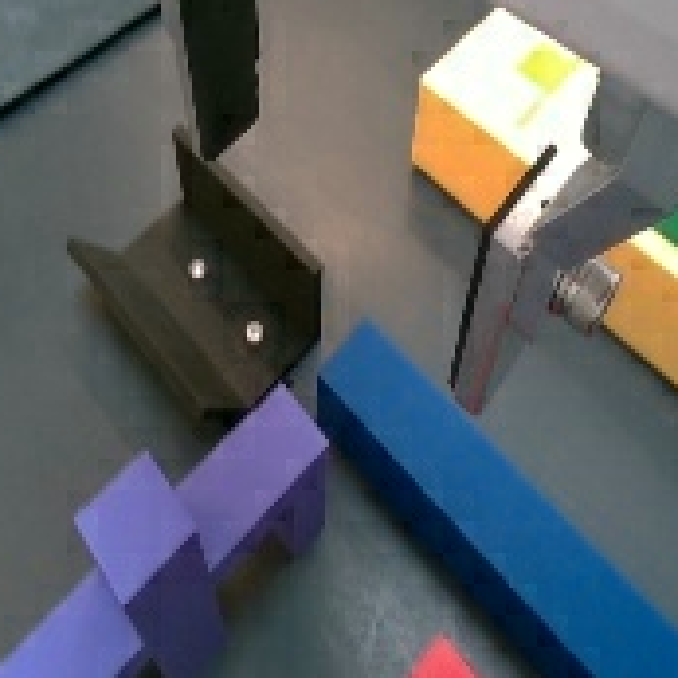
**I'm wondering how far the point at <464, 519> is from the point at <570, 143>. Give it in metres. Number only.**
0.188

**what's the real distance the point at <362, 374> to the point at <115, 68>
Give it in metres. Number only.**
0.293

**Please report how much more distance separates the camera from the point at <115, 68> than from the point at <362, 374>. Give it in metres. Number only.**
0.155

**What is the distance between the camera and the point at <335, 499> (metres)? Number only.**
0.316

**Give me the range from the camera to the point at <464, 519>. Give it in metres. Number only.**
0.275

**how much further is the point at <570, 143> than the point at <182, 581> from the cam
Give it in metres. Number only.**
0.152

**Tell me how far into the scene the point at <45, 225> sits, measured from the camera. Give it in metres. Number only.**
0.390

